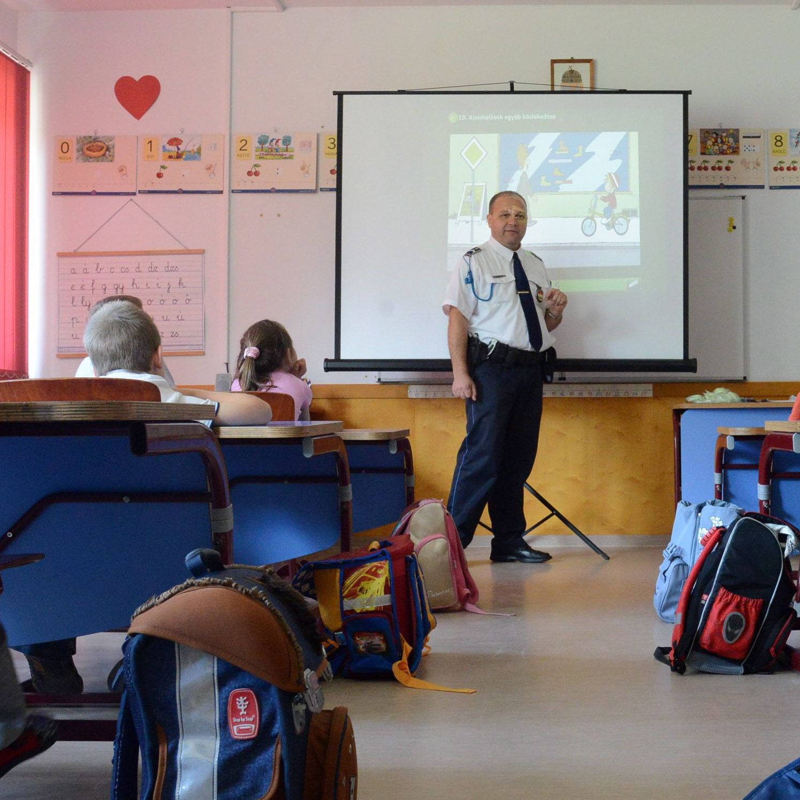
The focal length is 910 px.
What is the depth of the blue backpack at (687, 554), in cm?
272.7
